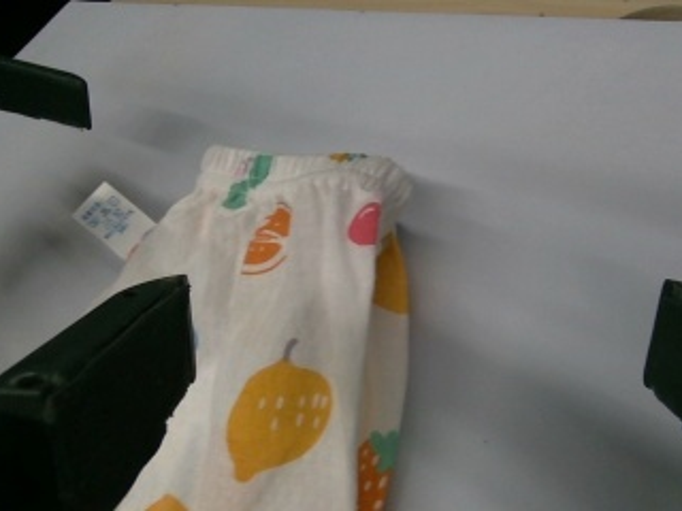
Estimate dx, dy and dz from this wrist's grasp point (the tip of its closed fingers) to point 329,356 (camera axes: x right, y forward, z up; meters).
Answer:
(-0.020, 0.014, -0.021)

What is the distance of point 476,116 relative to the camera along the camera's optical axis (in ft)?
0.613

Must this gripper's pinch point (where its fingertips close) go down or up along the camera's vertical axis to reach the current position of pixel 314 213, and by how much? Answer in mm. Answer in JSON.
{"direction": "up", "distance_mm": 19}

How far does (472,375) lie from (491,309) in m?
0.022

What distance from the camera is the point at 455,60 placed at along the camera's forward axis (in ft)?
0.686

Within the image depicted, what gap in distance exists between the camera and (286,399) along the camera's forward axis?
0.129 m

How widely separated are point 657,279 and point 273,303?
112 millimetres

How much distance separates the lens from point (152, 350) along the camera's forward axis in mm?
72

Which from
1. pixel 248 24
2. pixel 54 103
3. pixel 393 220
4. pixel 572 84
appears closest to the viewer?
pixel 393 220

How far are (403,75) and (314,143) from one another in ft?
0.177

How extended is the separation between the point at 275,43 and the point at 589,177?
0.693ft

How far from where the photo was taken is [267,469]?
0.418 ft

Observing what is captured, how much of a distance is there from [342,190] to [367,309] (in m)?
0.040

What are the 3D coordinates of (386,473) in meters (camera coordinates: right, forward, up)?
(0.013, 0.126, -0.060)

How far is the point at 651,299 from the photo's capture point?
124mm

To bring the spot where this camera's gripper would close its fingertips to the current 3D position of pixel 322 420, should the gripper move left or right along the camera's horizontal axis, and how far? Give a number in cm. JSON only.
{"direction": "left", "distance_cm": 2.1}

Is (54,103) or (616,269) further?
(54,103)

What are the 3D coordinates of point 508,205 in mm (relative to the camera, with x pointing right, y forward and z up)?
(59, 159, 18)

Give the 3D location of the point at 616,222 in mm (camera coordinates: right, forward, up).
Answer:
(86, 139, 10)

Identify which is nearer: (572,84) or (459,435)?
(459,435)

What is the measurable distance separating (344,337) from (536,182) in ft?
0.294

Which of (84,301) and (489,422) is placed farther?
(84,301)

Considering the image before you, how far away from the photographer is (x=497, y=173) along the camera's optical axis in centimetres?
16.8

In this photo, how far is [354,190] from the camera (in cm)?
14.3

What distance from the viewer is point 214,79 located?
0.970 feet

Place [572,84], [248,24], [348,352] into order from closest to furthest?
[348,352]
[572,84]
[248,24]

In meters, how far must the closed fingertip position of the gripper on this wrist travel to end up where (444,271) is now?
0.050
